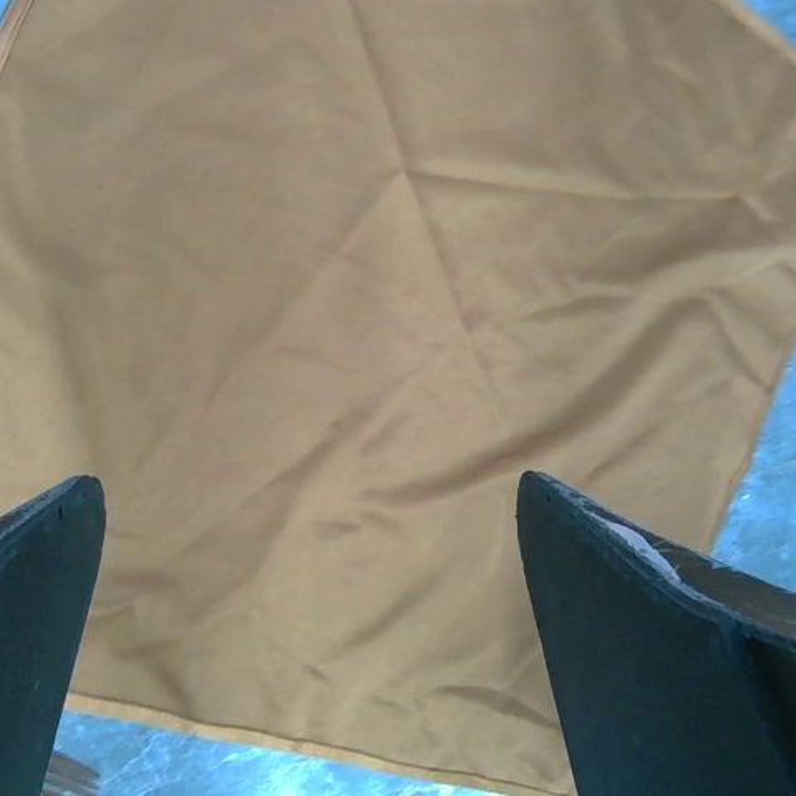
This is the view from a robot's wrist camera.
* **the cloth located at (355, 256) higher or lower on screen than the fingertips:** Higher
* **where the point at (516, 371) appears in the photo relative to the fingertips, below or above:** Above
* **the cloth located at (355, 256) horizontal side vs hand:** Right
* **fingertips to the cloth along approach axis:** 20 centimeters
